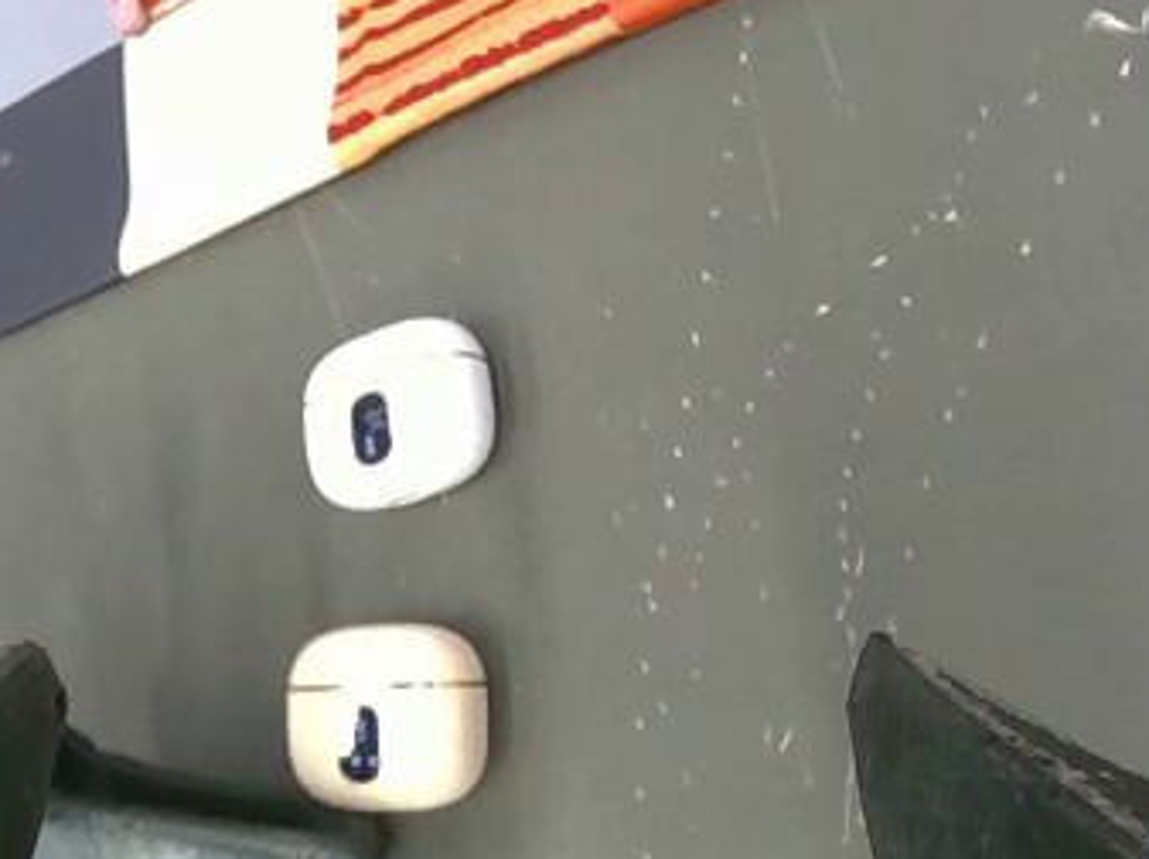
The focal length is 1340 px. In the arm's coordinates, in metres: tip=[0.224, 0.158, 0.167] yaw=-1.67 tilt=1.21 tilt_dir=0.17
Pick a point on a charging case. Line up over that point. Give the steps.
Charging case: at (386, 697)
Spot straight below the gripper: (900, 749)
Error right in the picture: about -0.113 m
Error up in the picture: about 0.015 m
Picture right, in the arm's axes = (cos(yaw), sin(yaw)) = (cos(-1.67), sin(-1.67)) = (-0.099, -0.995)
Picture up, in the arm's axes = (-sin(yaw), cos(yaw)) = (0.995, -0.099)
Move = error right * picture right + error up * picture up = -0.113 * (-0.099, -0.995) + 0.015 * (0.995, -0.099) = (0.026, 0.111) m
New position = tip + move = (0.224, 0.158) + (0.026, 0.111) = (0.250, 0.269) m
Length of the move = sqrt(0.026^2 + 0.111^2) = 0.114 m
Lined up already (within 0.02 m)? 0.114 >= 0.02, so no
